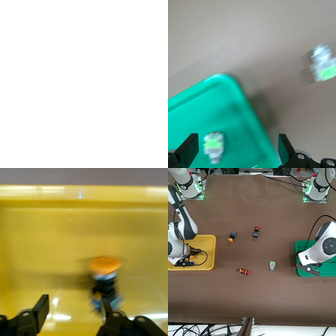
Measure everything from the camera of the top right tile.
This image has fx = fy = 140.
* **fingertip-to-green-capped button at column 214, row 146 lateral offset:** 6 cm to the left
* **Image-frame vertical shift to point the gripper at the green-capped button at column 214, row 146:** Down
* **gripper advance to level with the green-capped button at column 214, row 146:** 12 cm
